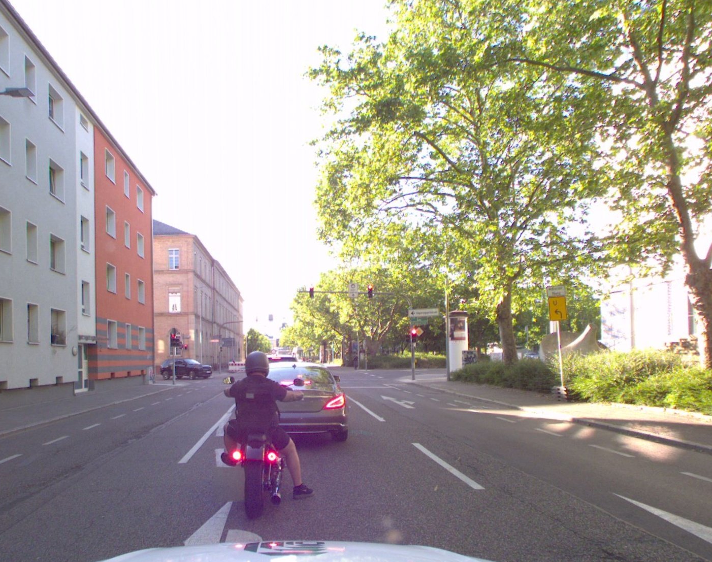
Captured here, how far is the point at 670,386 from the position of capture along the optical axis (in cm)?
1248

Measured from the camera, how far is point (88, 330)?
19.8m

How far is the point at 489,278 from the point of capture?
799 inches

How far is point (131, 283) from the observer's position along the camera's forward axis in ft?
85.4

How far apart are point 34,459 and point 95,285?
15.7m

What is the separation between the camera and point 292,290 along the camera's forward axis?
247 feet

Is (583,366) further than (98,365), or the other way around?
(98,365)

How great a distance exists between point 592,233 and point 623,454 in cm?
1307

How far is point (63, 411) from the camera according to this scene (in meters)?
13.2

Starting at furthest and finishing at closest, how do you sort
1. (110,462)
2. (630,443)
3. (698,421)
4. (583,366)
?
(583,366) → (698,421) → (630,443) → (110,462)

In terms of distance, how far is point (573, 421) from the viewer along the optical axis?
1198 cm

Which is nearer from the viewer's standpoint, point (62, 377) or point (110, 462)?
point (110, 462)

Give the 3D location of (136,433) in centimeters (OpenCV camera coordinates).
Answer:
(-472, 319, 965)

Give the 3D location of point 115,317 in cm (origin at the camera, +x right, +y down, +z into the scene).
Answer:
(-1206, 172, 2296)

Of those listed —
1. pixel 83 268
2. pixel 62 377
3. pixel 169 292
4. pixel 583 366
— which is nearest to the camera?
pixel 583 366

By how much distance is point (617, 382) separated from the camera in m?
14.1

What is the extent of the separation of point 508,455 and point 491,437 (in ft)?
5.51

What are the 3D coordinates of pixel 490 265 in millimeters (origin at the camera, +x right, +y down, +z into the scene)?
(5427, -512, 22223)

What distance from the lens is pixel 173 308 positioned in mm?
46961

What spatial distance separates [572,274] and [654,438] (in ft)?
43.7

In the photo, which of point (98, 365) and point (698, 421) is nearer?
point (698, 421)

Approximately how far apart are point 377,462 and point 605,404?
9540mm

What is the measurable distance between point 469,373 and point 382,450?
17.4 meters
